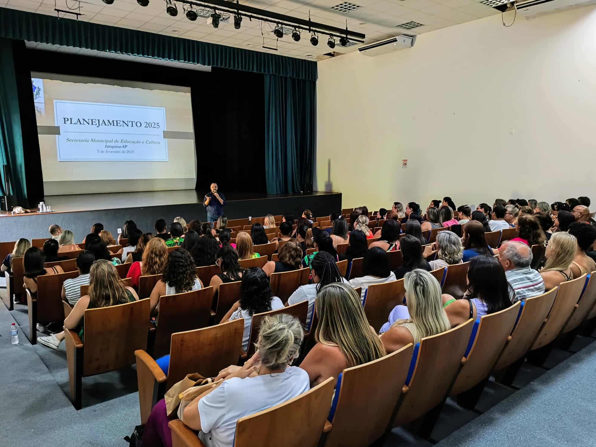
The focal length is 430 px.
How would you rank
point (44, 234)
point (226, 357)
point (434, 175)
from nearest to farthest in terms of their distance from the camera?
point (226, 357), point (44, 234), point (434, 175)

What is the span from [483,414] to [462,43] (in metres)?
8.94

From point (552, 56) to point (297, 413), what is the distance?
8.95 metres

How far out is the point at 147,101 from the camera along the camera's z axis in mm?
12179

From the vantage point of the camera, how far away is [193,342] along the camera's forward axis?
87.2 inches

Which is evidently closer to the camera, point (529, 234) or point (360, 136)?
point (529, 234)

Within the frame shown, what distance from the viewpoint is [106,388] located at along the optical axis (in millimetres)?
2933

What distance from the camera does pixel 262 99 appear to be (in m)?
13.6

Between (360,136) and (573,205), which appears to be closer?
(573,205)

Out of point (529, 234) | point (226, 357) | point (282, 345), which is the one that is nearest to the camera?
point (282, 345)

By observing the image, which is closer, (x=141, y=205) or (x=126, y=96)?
(x=141, y=205)

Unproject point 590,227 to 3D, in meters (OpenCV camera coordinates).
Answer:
(2.34, 0.04, 3.42)

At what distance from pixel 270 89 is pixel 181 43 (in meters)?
3.32

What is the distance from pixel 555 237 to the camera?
3.15 meters

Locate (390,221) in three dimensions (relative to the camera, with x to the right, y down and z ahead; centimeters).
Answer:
(101, -2, 463)

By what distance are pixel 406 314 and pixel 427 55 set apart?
914 centimetres

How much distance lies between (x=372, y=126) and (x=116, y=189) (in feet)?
24.5

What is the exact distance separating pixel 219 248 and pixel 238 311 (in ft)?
5.61

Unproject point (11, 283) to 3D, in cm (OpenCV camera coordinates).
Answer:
(-321, 68, 475)

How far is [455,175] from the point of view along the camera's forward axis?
32.4 feet

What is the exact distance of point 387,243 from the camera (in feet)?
15.2

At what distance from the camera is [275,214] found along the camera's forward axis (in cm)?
1168

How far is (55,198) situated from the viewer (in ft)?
36.6
